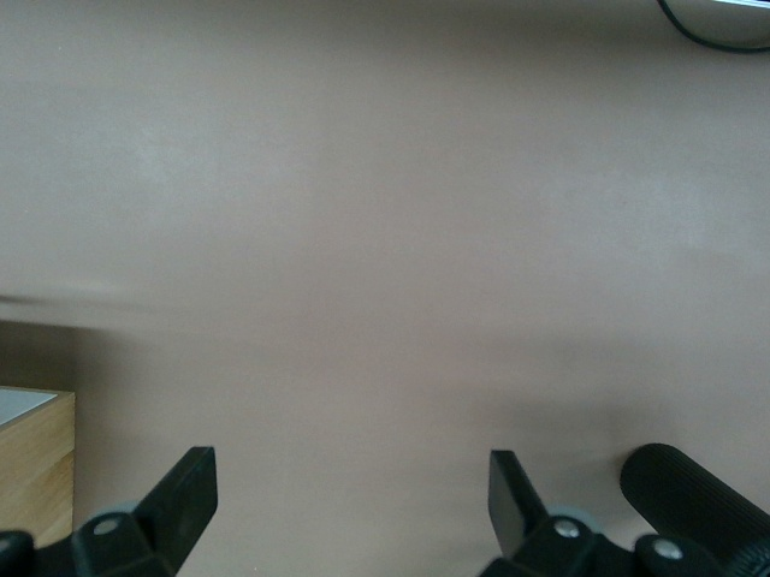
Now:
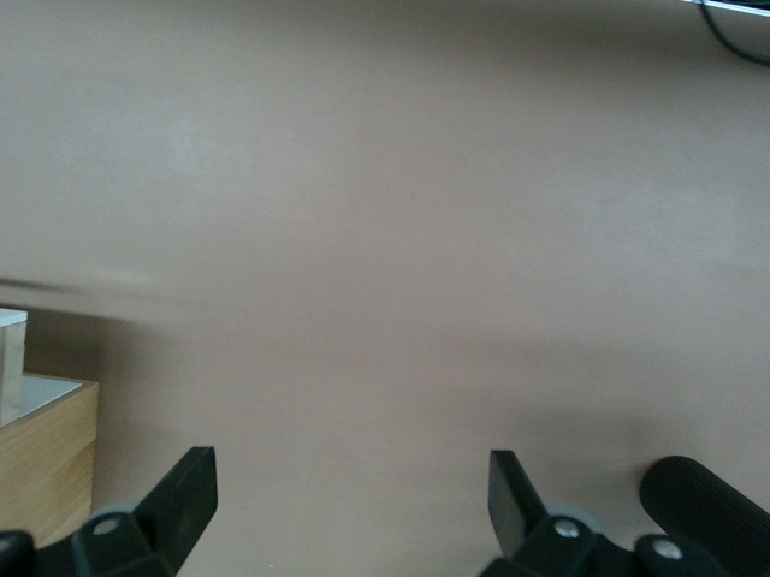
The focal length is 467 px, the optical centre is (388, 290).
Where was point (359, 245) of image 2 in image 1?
[327, 246]
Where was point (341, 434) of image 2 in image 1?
[319, 434]
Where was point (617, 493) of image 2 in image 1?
[598, 482]
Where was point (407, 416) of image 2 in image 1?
[384, 414]
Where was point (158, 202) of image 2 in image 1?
[126, 211]
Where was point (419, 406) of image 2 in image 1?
[395, 404]
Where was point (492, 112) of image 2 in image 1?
[454, 107]
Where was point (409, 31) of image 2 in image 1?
[367, 31]
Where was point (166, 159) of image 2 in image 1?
[132, 167]
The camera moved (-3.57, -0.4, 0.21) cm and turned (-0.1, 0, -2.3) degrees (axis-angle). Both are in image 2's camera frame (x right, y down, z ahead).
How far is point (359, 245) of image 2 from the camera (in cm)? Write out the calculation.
In image 1: (327, 246)
Lens distortion: small
With the camera's turn undone = (327, 246) rotated by (0.1, 0, 2.3) degrees = (329, 243)
Shift in x = 329 - 359 = -30 px
Pixels from centre = 329 - 388 = -59 px
Depth = (focal length * move right - pixels from centre * move ahead) / shift = (467 * (-3.57) - (-59) * 0.21) / (-30) = (-1667.19 - (-12.39)) / (-30) = -1654.8 / (-30) = 55.2 cm
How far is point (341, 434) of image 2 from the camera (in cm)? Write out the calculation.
In image 1: (319, 434)
Lens distortion: small
With the camera's turn undone = (319, 434) rotated by (0.1, 0, 2.3) degrees = (313, 430)
Shift in x = 313 - 341 = -28 px
Pixels from centre = 313 - 388 = -75 px
Depth = (focal length * move right - pixels from centre * move ahead) / shift = (467 * (-3.57) - (-75) * 0.21) / (-28) = (-1667.19 - (-15.75)) / (-28) = -1651.44 / (-28) = 59.0 cm
